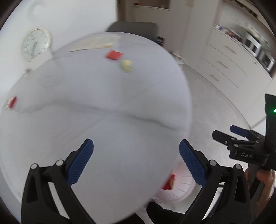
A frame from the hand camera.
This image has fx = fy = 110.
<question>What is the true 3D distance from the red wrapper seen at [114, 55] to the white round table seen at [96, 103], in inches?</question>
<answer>It's about 10.2 inches.</answer>
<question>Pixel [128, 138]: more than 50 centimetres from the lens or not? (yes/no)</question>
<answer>no</answer>
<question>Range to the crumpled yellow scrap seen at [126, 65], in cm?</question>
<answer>Roughly 38.2 centimetres from the viewpoint.</answer>
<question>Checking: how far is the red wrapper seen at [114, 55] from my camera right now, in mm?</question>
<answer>About 425 millimetres.</answer>
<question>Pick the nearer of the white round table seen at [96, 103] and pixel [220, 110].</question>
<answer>the white round table seen at [96, 103]</answer>
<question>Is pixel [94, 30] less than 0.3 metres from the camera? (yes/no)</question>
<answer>no</answer>
